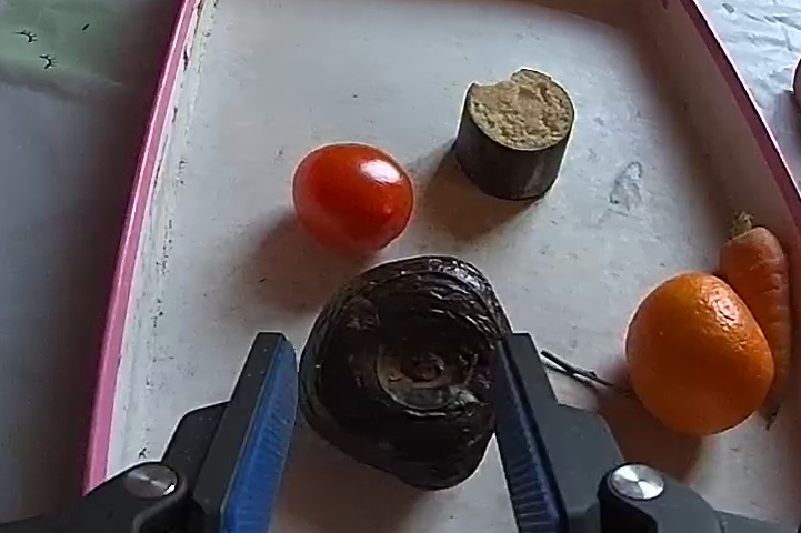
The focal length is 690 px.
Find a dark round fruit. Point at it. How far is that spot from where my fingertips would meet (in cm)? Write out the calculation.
Where the fingertips would meet: at (390, 347), depth ~ 13.1 cm
Dark round fruit: at (402, 384), depth ~ 13.4 cm
Forward = object depth - fingertip depth = 13.4 - 13.1 = 0.3 cm
Right of the fingertips ~ 0.2 cm
Down from the fingertips ~ 0.9 cm
Straight-line distance = sqrt(forward**2 + right**2 + down**2) = sqrt(0.3**2 + 0.2**2 + 0.9**2) = 1.0 cm
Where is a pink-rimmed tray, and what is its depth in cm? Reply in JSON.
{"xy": [174, 107], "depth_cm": 18.0}
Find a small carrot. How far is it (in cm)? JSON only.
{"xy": [766, 273], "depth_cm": 17.9}
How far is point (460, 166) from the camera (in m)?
0.207
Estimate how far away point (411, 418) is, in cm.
12.9
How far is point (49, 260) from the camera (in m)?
0.164
